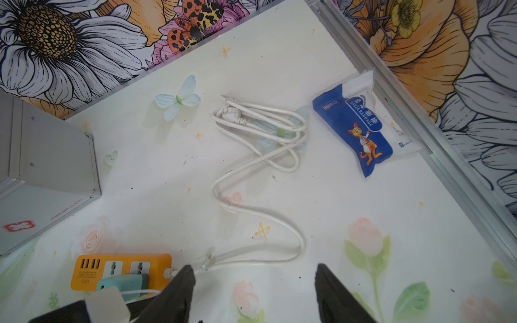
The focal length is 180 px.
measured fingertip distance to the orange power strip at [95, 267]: 34.2cm.
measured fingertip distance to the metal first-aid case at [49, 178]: 39.2cm.
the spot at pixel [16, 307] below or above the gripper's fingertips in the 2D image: Below.
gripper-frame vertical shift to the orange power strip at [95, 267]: Down by 17.8cm.
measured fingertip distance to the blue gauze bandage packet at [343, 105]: 27.5cm.
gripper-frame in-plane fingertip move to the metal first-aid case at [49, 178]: Left by 33.7cm / down by 5.7cm.
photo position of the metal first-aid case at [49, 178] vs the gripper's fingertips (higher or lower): Higher.
